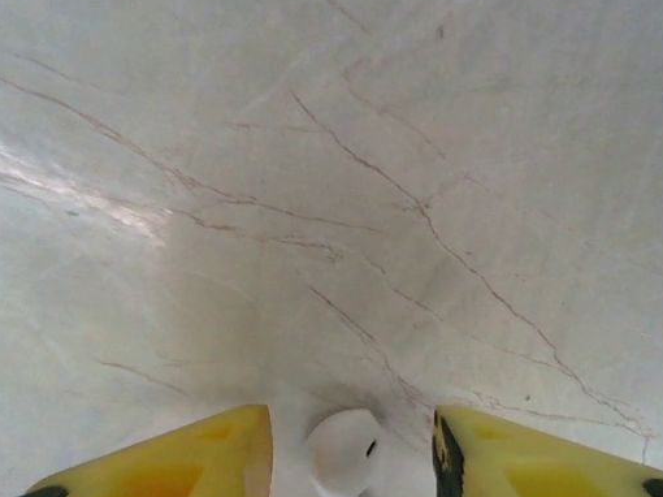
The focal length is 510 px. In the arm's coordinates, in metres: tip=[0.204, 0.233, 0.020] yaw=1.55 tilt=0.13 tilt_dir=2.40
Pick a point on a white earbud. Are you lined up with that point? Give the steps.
White earbud: at (342, 443)
Where the gripper would land: (348, 404)
Gap right in the image ≈ -0.002 m
Gap up in the image ≈ -0.005 m
Image right, in the arm's axes = (cos(yaw), sin(yaw)) = (cos(1.55), sin(1.55)) = (0.021, 1.000)
Image up, in the arm's axes = (-sin(yaw), cos(yaw)) = (-1.000, 0.021)
Move = gap right · image right + gap up · image up = -0.002 · (0.021, 1.000) + (-0.005) · (-1.000, 0.021) = (0.005, -0.002) m
Goal = tip + move = (0.204, 0.233) + (0.005, -0.002) = (0.209, 0.231) m
Distance to move = √(0.005² + (-0.002)²) = 0.005 m
Lined up (within 0.02 m)? 0.005 < 0.02, so yes
